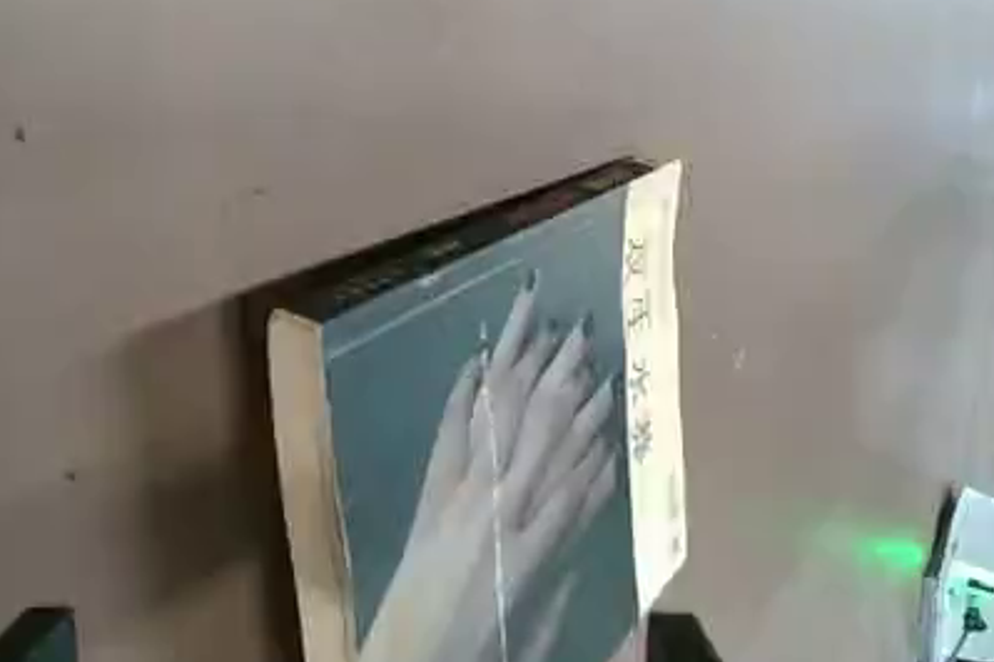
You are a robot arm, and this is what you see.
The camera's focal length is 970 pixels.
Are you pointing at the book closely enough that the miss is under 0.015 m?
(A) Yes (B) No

B

